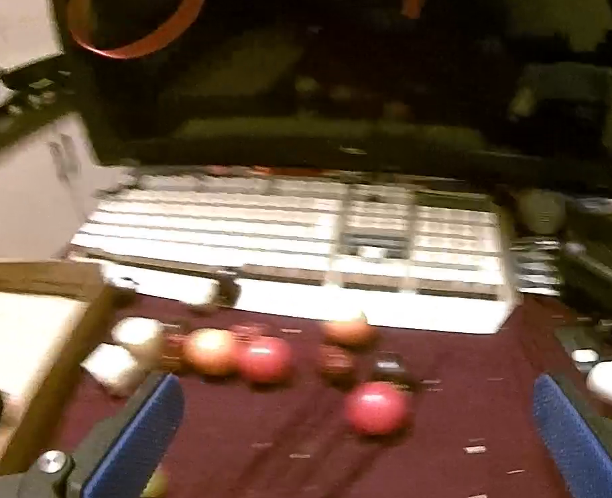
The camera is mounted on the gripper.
(1) Tell me how far into the scene the spot at (335, 192) sits, measured from the camera. Use metres.
Solution: 0.408m
(2) Please identify which of the spot at (173, 227) and the spot at (277, 402) is nearest the camera.
Solution: the spot at (277, 402)
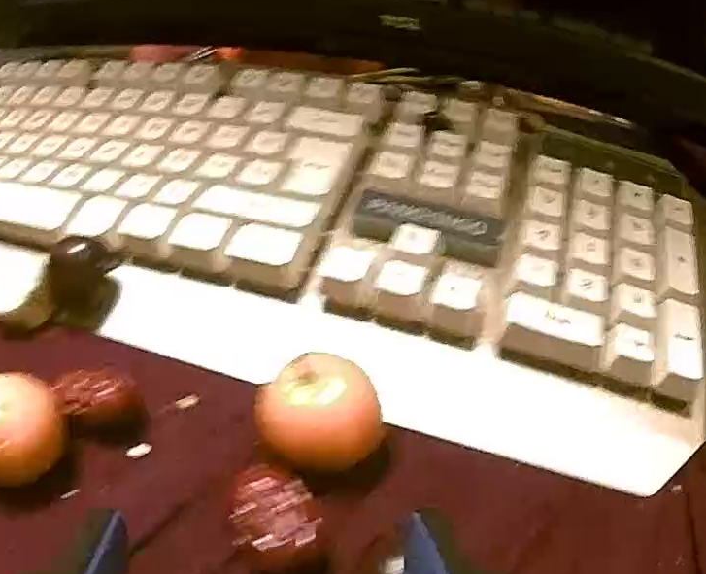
(3) Tell me how far into the scene the spot at (195, 424) sits, measured from the camera. Use metres.
Solution: 0.178m
(4) Please identify which of the spot at (213, 476) and the spot at (12, 259) is nearest the camera.
Solution: the spot at (213, 476)
